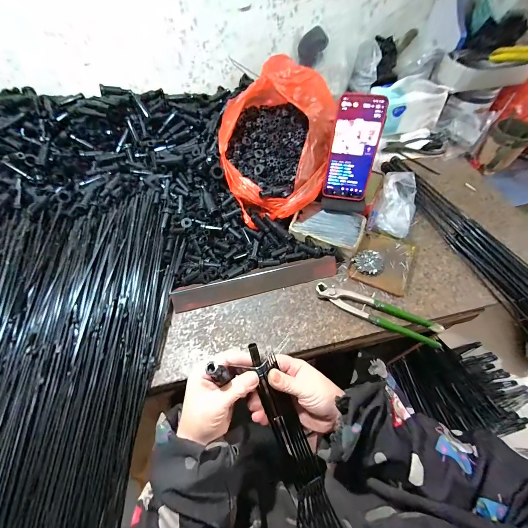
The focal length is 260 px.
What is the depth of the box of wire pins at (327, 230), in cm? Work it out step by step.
Edges: (294, 215), (361, 240)
Real span parallel to the image plane: about 13.6 cm
Span in the image = sqrt((361 - 294)^2 + (240 - 215)^2) = 72 px
Distance from the camera = focal length * real span / span in the image = 260 * 13.6 / 72 = 49.1 cm
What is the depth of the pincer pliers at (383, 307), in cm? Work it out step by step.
Edges: (315, 286), (440, 333)
Real span parallel to the image plane: about 21.5 cm
Span in the image = sqrt((440 - 315)^2 + (333 - 286)^2) = 134 px
Distance from the camera = focal length * real span / span in the image = 260 * 21.5 / 134 = 41.7 cm
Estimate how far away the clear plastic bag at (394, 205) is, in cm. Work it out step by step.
Edges: (410, 171), (390, 236)
Real span parallel to the image plane: about 13.1 cm
Span in the image = sqrt((410 - 390)^2 + (236 - 171)^2) = 68 px
Distance from the camera = focal length * real span / span in the image = 260 * 13.1 / 68 = 50.1 cm
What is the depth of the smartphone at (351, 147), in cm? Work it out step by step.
Edges: (365, 94), (345, 200)
Real span parallel to the image plane: about 18.6 cm
Span in the image = sqrt((365 - 345)^2 + (200 - 94)^2) = 108 px
Distance from the camera = focal length * real span / span in the image = 260 * 18.6 / 108 = 44.8 cm
